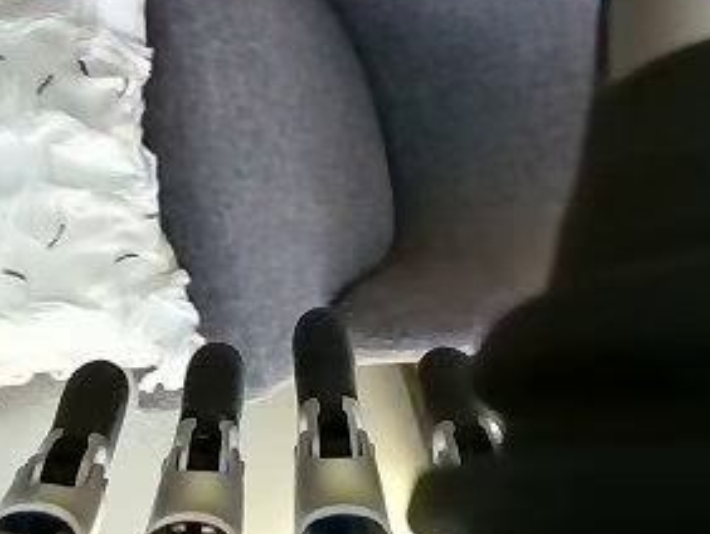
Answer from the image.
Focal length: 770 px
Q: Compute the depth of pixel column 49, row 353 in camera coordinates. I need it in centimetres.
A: 66.5 cm.
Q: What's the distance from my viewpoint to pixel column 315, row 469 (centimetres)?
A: 11.0 cm.
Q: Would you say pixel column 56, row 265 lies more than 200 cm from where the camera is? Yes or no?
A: No.
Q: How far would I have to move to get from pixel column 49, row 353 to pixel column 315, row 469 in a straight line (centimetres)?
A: 61.7 cm.
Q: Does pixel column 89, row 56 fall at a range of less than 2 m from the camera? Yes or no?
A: Yes.
